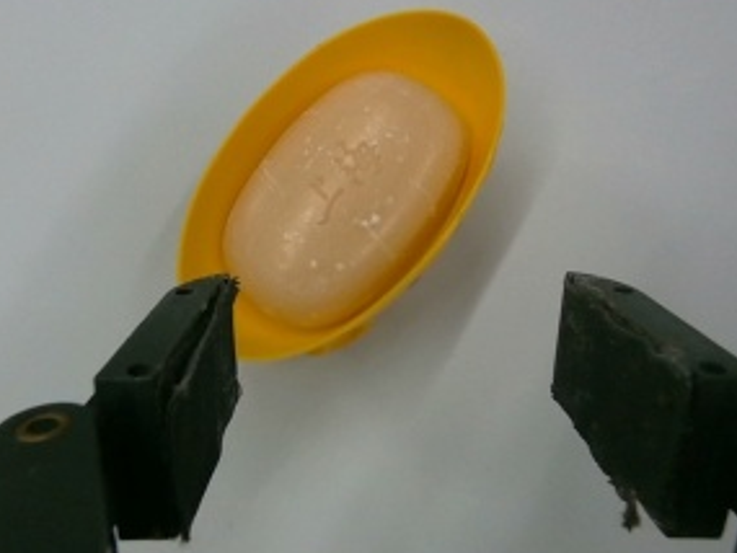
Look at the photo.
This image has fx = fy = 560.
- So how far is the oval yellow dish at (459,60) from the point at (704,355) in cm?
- 14.5 cm.
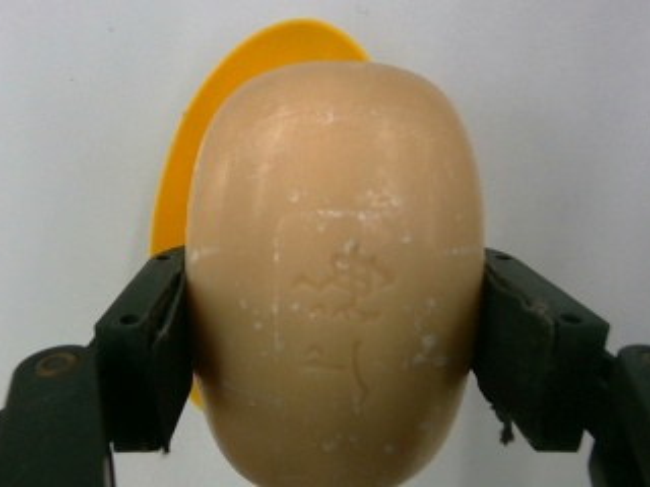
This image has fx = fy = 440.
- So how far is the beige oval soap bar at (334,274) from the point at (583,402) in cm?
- 4.4 cm.
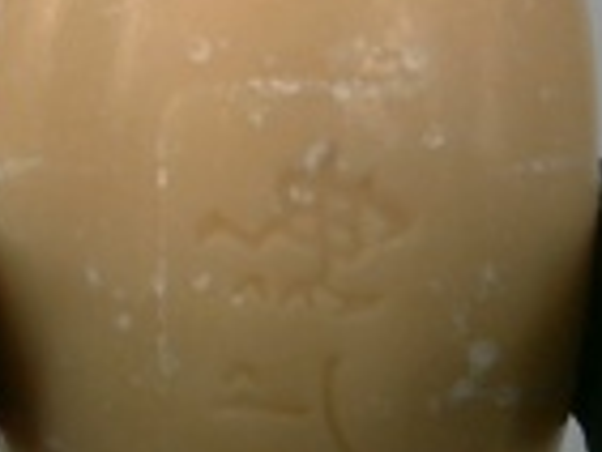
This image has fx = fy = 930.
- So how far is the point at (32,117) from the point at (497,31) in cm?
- 3.9 cm.
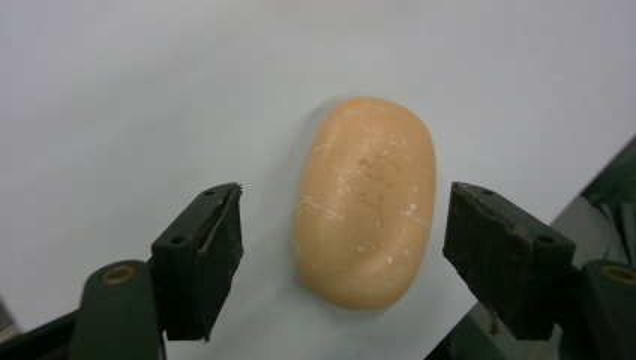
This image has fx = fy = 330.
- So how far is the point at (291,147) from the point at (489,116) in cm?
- 10.4 cm.
